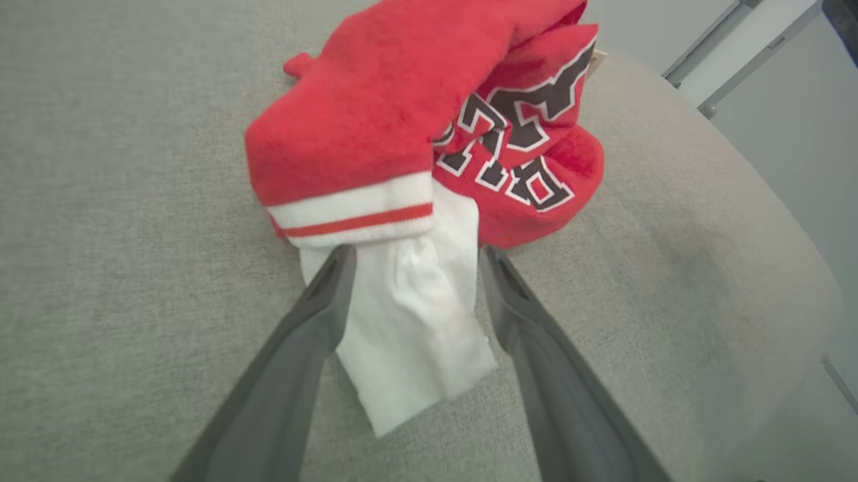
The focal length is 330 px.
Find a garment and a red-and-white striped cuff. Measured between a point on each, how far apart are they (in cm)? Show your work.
Garment: pixel (421, 128), depth ≈ 9.8 cm
Red-and-white striped cuff: pixel (377, 211), depth ≈ 10.5 cm
Offset in the image plane ≈ 2.8 cm
Depth offset = 10.5 - 9.8 = 0.7 cm
Distance = √(offset in the image plane² + depth offset²) = √(2.8² + 0.7²) = 2.9 cm
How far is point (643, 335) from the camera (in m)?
0.207
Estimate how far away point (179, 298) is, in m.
0.137
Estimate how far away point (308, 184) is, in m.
0.104
